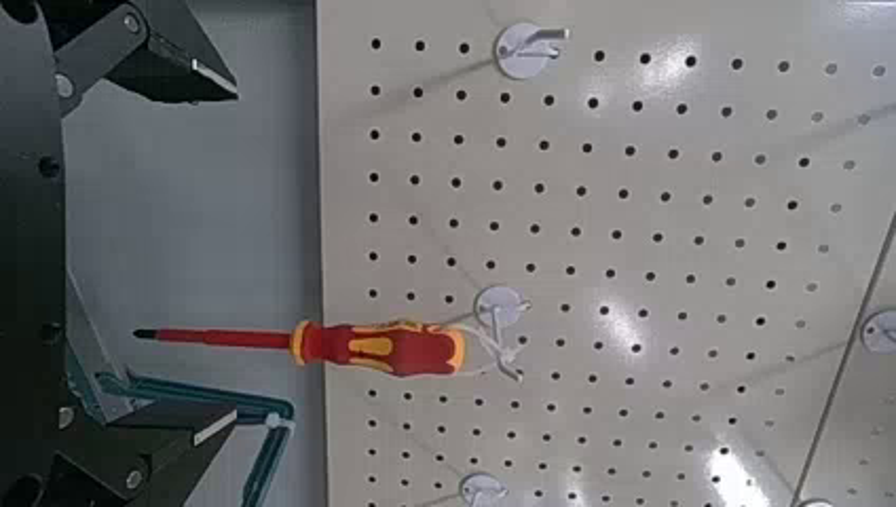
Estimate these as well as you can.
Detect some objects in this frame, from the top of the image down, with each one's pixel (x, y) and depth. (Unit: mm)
1. white pegboard hook: [523, 51]; 294 mm
2. white pegboard: [692, 203]; 315 mm
3. white pegboard hook: [497, 307]; 340 mm
4. red and yellow screwdriver: [392, 347]; 257 mm

